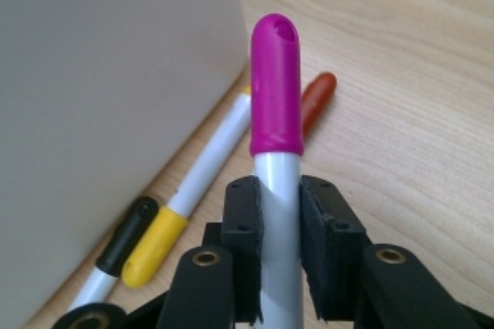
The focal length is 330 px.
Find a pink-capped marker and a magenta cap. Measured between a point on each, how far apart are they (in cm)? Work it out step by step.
Pink-capped marker: at (275, 142), depth ≈ 9.8 cm
Magenta cap: at (275, 96), depth ≈ 10.1 cm
Gap across the image ≈ 1.4 cm
Depth gap = 10.1 − 9.8 = 0.3 cm
Distance = √(gap across the image² + depth gap²) = √(1.4² + 0.3²) = 1.4 cm
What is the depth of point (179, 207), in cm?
18.3
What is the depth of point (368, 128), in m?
0.19
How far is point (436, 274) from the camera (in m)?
0.16
